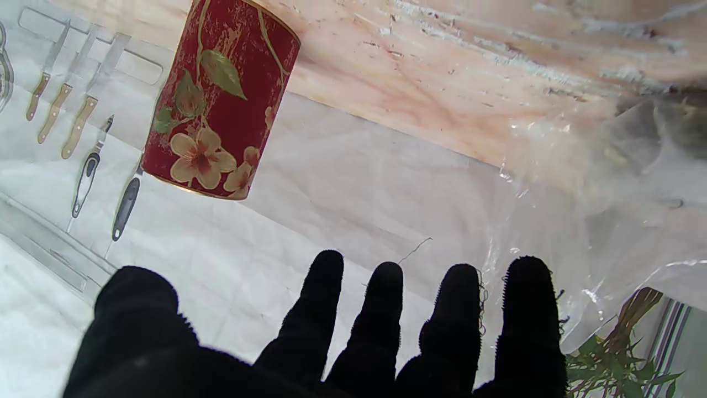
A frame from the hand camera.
Q: Distance from camera to the surface at (493, 150): does it exceed 840 mm?
A: Nope
Q: Which of the surface at (575, 54) and the surface at (130, 226) is at the front, depth-wise? Answer in a sentence.
A: Of the surface at (575, 54) and the surface at (130, 226), the camera is closer to the surface at (575, 54).
Q: Report the depth value at the surface at (220, 111). Answer in a sentence.
A: The photo places the surface at (220, 111) at a depth of 251 mm.
Q: Tell me: the surface at (254, 308) or the surface at (32, 69), which is nearer the camera? Answer in a sentence.
A: Checking the surface at (254, 308) against the surface at (32, 69), the one with less depth is the surface at (254, 308).
Q: Along the viewing direction, how far away is the surface at (459, 239)? Answer in a sentence.
A: In camera coordinates, the surface at (459, 239) has a depth of 509 mm.
Q: What's the as-the-crow-flies distance from the surface at (220, 111) to the surface at (254, 308)? Answer in a sentence.
A: The distance of the surface at (220, 111) from the surface at (254, 308) is about 420 mm.
